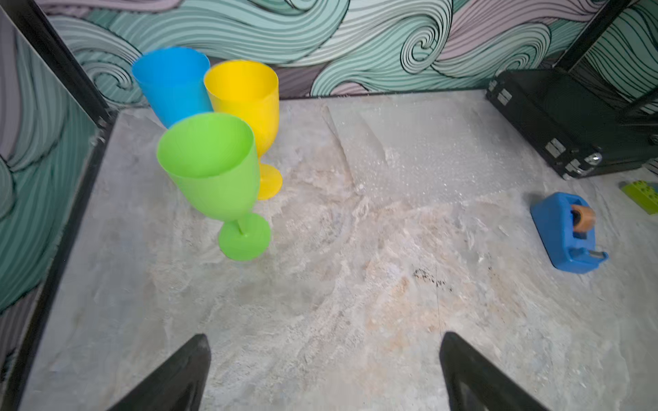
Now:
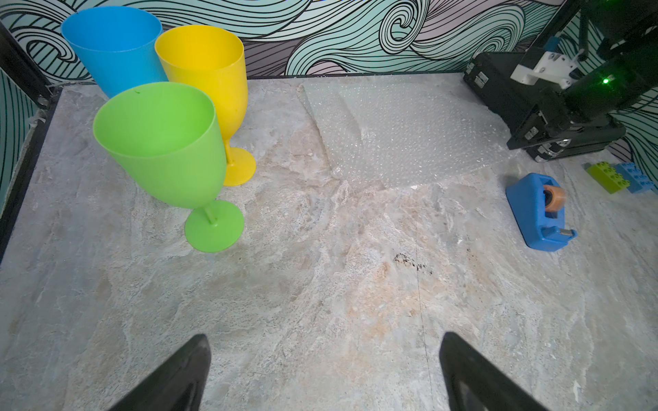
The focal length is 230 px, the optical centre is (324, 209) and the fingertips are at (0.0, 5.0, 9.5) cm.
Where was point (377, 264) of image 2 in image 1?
[397, 279]
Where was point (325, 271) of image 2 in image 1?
[345, 283]
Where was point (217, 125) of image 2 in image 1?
[255, 149]
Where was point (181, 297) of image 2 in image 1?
[214, 301]
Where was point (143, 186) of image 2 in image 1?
[189, 201]
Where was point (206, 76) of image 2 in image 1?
[247, 106]
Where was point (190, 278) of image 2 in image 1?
[222, 284]
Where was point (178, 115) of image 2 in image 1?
[222, 141]
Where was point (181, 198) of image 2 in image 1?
[219, 212]
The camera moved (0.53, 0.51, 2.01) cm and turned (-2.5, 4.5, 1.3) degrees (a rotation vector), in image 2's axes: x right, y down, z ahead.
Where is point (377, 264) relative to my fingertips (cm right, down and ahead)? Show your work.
In image 1: (397, 279)
Lens distortion: small
Without the rotation = (397, 279) rotated by (2.5, -4.5, -1.3) degrees = (378, 265)
Disparity in x = 378 - 377 = 1 px, too small to triangulate
Estimated depth ≈ 32.4 cm
Right of the camera ≈ 7.5 cm
Down from the camera ≈ 7.3 cm
Offset = (right, down, depth) - fingertips = (7.5, 7.3, 32.4) - (0.0, 5.0, 9.5) = (7.5, 2.3, 22.9) cm
Between the fingers? no
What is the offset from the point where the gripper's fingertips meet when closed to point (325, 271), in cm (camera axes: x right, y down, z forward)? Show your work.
In image 1: (345, 283)
Lens distortion: small
Without the rotation = (345, 283) rotated by (2.5, -4.5, -1.3) degrees = (328, 271)
Disparity in x = 328 - 325 = 3 px, too small to triangulate
Estimated depth ≈ 30.9 cm
Right of the camera ≈ 0.1 cm
Down from the camera ≈ 7.7 cm
Offset = (right, down, depth) - fingertips = (0.1, 7.7, 30.9) - (0.0, 5.0, 9.5) = (0.1, 2.7, 21.4) cm
Between the fingers? no
